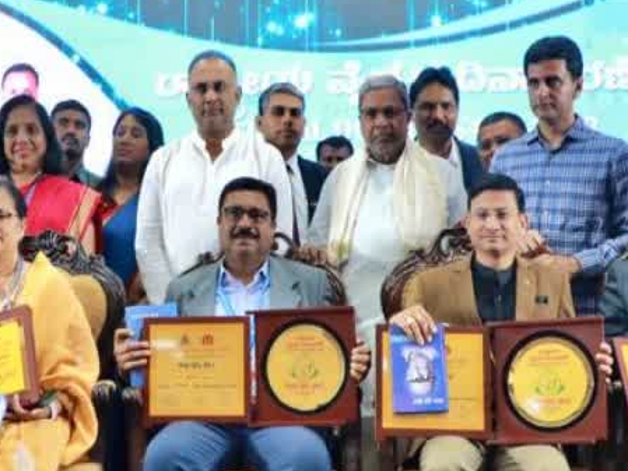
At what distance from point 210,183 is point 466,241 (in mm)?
988

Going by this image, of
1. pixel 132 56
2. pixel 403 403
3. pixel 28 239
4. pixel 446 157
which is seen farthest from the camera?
pixel 132 56

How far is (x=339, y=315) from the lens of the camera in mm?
3086

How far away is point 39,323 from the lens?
3.15 meters

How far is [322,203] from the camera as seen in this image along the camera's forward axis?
3969 millimetres

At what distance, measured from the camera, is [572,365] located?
299 centimetres

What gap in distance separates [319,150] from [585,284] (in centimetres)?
260

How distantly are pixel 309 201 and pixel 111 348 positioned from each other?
1330 mm

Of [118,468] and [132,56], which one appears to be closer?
[118,468]

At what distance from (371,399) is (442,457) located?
2.26ft

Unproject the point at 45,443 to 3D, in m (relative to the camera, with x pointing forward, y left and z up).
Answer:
(2.94, 0.72, -0.56)

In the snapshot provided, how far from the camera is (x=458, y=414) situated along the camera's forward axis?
298 cm

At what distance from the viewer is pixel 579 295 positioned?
3.51 m

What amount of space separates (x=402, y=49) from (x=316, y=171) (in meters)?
1.97

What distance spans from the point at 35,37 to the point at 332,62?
173 centimetres

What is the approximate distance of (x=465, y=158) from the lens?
4604 millimetres

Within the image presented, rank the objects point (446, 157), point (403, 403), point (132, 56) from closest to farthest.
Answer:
point (403, 403) → point (446, 157) → point (132, 56)

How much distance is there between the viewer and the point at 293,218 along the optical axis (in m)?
3.94

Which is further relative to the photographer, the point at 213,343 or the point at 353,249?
the point at 353,249

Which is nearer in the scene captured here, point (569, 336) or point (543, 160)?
point (569, 336)

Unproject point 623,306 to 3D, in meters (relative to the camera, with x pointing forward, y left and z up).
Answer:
(3.23, -0.86, -0.20)

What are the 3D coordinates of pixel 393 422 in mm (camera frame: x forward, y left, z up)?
(2961, -206, -492)

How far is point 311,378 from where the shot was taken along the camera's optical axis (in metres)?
3.06
